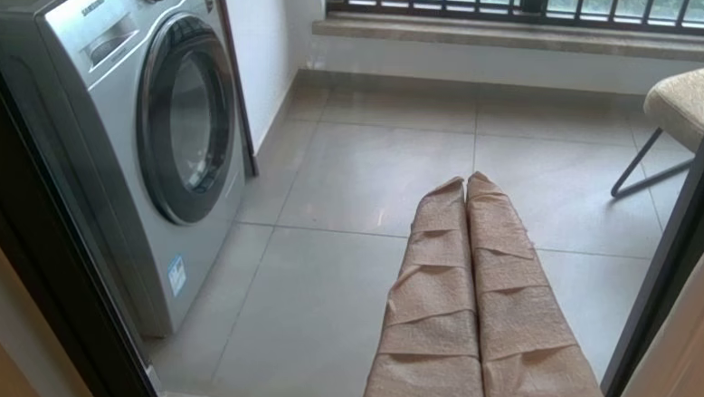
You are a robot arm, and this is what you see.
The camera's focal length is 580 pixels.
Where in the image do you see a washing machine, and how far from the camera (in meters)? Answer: (x=124, y=104), 1.16 meters
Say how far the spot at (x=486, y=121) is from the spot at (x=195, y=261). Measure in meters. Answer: Measured in 3D, the distance from the spot at (x=486, y=121) to the spot at (x=195, y=261) is 1.11 meters.
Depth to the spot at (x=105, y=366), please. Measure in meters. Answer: The camera sees the spot at (x=105, y=366) at a depth of 1.11 meters.
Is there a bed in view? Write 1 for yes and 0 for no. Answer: 0
